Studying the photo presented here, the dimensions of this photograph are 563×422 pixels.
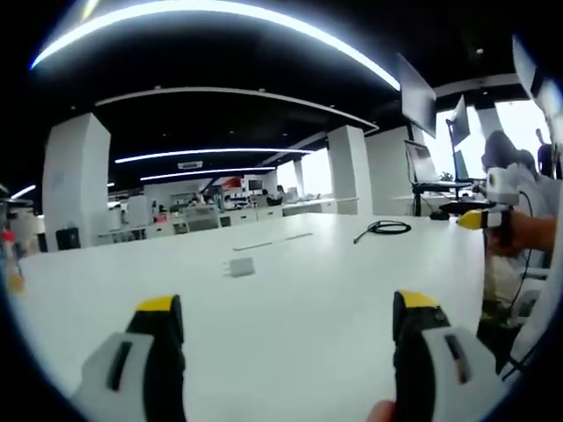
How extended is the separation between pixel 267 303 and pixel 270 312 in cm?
2.3

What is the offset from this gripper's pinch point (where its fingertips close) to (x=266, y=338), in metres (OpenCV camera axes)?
(-0.017, 0.088, 0.041)

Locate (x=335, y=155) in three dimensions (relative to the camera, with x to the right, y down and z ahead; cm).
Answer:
(137.7, -149.5, 476.4)

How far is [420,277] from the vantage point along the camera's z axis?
0.22 meters

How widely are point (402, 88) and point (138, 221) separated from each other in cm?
286.5

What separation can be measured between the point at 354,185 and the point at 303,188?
2.10 meters

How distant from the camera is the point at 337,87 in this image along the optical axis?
275.5 centimetres

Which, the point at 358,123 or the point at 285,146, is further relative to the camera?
the point at 285,146

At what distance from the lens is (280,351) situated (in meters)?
0.14

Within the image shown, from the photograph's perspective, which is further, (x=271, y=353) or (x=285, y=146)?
(x=285, y=146)

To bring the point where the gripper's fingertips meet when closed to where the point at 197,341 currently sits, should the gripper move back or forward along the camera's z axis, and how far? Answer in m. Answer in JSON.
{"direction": "forward", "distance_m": 0.028}

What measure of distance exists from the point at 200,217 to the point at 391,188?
4.87 meters

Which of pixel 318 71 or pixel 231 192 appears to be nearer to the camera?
pixel 318 71

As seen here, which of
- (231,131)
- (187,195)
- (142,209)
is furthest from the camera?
(187,195)

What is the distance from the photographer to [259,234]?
2.518ft

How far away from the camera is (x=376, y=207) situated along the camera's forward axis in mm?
5154

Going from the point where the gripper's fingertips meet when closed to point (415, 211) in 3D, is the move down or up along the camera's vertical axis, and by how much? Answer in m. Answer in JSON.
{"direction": "up", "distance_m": 0.042}

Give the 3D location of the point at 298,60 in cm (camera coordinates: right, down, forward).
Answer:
(19.6, -215.2, 200.9)

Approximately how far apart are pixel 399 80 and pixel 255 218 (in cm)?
241.4

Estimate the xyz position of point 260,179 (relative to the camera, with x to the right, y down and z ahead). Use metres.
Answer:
(-0.779, -0.974, 5.880)

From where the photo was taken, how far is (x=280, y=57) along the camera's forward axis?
75.52 inches

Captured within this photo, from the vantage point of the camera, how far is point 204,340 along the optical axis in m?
0.16

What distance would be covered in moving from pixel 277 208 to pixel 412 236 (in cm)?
260.0

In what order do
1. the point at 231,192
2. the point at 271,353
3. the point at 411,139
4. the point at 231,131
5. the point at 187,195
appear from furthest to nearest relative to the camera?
the point at 231,192 > the point at 187,195 > the point at 231,131 > the point at 411,139 > the point at 271,353

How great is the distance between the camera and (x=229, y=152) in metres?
5.29

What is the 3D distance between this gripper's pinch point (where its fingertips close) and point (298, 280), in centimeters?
19.8

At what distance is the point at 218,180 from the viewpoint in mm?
5911
